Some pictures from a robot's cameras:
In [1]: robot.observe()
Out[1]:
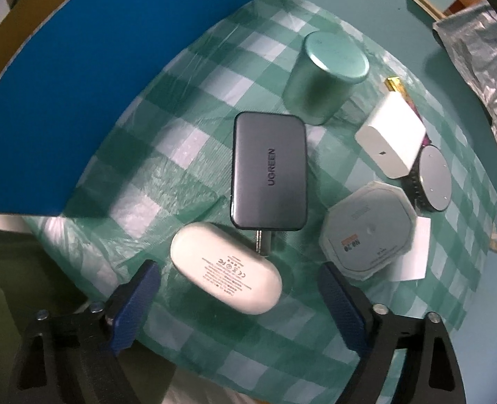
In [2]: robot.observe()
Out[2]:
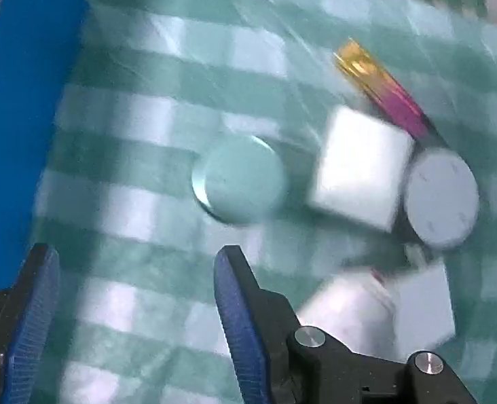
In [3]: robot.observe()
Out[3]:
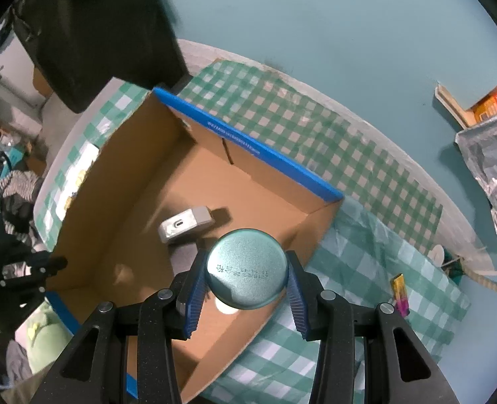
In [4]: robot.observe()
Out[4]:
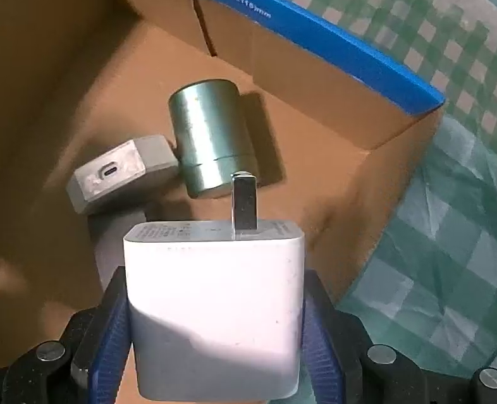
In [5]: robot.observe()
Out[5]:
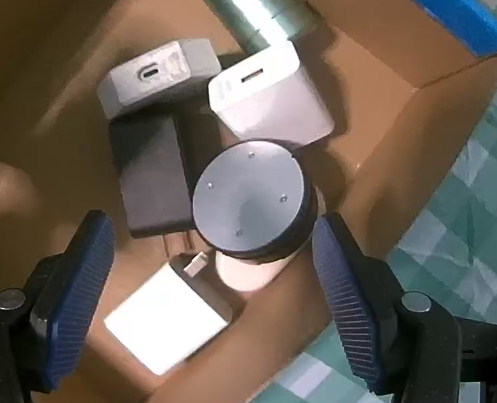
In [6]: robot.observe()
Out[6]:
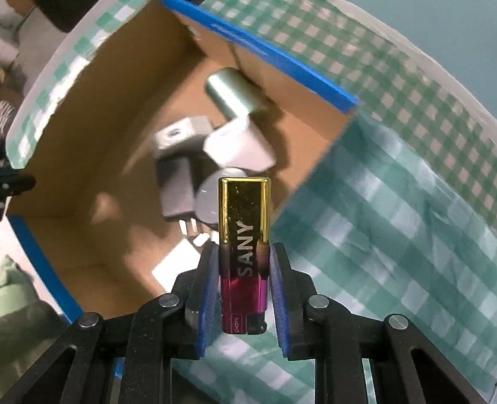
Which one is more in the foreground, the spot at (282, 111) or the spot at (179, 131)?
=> spot at (179, 131)
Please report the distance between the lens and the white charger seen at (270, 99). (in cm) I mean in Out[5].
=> 18.9
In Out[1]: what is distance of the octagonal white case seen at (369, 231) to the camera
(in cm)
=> 12.4
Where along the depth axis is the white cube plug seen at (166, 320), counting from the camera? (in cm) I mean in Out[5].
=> 22.4
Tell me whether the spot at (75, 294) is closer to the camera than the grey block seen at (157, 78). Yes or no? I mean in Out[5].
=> Yes
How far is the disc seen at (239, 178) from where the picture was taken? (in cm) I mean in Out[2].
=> 19.3
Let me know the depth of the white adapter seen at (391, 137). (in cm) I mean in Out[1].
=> 13.5
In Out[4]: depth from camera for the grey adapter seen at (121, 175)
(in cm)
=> 19.9
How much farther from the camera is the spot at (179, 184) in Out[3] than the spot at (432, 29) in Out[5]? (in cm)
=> 11.5
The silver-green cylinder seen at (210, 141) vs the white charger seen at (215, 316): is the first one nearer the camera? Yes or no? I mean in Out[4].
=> No
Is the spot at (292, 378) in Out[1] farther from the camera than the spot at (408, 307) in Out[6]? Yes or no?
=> No
